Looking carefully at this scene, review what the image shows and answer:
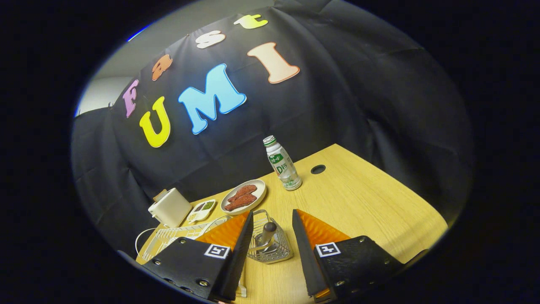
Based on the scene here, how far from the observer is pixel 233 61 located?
50.9 centimetres

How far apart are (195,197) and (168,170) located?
0.266m

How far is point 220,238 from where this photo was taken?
83 mm

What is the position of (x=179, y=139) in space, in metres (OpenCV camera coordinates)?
(-0.518, -0.111, 0.634)

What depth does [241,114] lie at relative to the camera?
1.938 ft

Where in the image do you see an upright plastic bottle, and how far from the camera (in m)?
[283,164], 0.380 m

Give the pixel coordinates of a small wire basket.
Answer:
[270,247]

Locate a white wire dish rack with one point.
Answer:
(173,238)

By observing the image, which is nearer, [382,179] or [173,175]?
[382,179]

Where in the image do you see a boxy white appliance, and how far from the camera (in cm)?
(169, 207), 47.5 cm

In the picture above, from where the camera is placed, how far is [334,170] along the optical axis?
1.317ft

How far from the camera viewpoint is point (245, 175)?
0.683 m

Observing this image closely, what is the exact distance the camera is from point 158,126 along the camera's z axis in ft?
2.001

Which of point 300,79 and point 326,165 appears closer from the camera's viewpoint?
point 326,165

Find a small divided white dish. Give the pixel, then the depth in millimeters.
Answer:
[201, 210], 517 millimeters

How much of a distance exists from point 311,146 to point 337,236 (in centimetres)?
57.0

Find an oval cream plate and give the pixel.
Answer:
[260,188]

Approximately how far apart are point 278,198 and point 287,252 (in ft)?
0.784

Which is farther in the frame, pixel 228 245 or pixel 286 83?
pixel 286 83

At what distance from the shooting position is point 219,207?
521 millimetres

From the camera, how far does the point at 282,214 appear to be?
330 millimetres

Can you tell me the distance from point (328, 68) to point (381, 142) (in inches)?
18.86

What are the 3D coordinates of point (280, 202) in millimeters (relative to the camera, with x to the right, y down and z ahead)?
(21, 151, 383)
